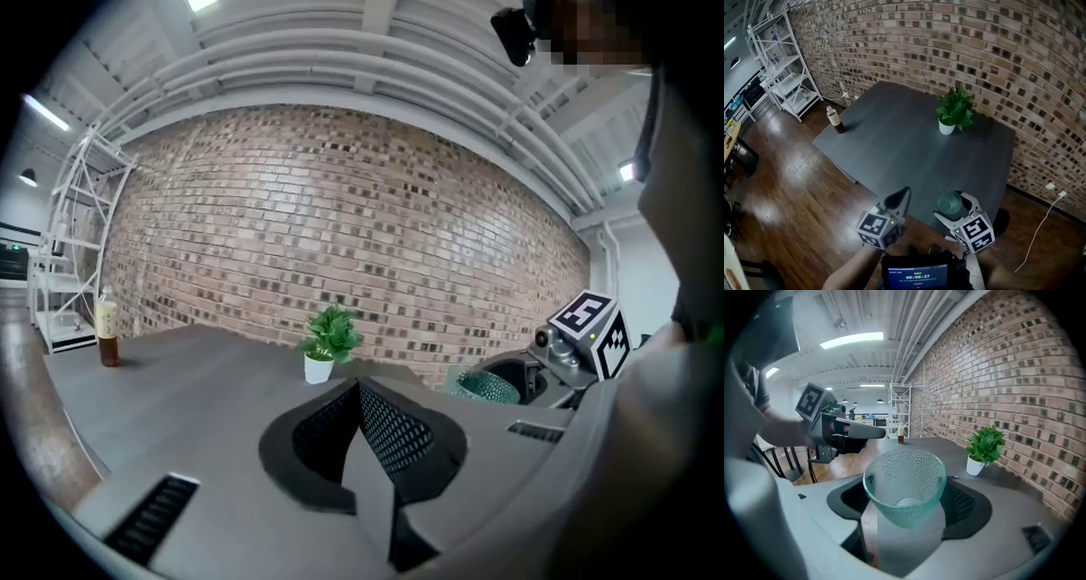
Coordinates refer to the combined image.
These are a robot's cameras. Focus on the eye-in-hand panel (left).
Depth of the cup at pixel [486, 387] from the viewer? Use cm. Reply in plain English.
The photo places the cup at pixel [486, 387] at a depth of 15.3 cm.
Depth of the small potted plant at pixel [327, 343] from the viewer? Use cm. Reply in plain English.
The photo places the small potted plant at pixel [327, 343] at a depth of 49.9 cm.
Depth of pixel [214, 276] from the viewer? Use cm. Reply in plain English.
The photo places pixel [214, 276] at a depth of 76.5 cm.
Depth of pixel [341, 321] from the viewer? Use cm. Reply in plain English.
The photo places pixel [341, 321] at a depth of 58.4 cm.
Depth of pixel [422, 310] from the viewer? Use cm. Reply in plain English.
The photo places pixel [422, 310] at a depth of 90.2 cm.
